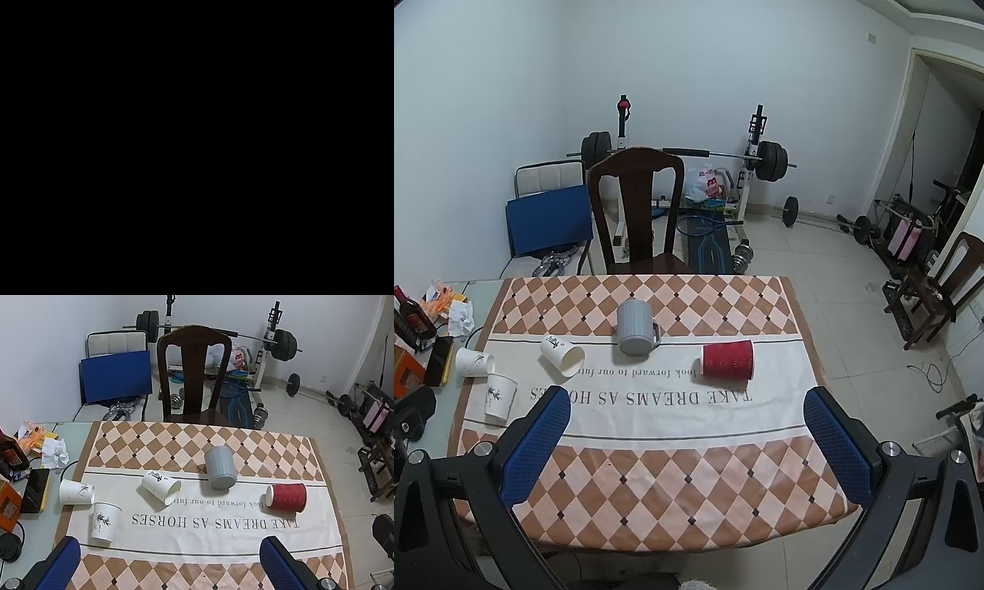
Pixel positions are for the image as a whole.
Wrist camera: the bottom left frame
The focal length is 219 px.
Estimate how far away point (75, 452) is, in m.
0.692
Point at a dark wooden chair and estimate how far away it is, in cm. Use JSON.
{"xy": [194, 375], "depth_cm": 113.5}
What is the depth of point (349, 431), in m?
2.011
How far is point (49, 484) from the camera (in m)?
0.614
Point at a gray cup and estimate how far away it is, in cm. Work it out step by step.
Pixel: (220, 467)
Edges: (214, 446), (226, 490)
Size in the image = √((226 − 214)² + (490 − 446)²) = 46 px
True size ≈ 13.1 cm
Depth = focal length × true size ÷ size in the image = 219 × 13.1 ÷ 46 = 62.4 cm
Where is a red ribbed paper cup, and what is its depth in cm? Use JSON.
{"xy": [287, 498], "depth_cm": 54.3}
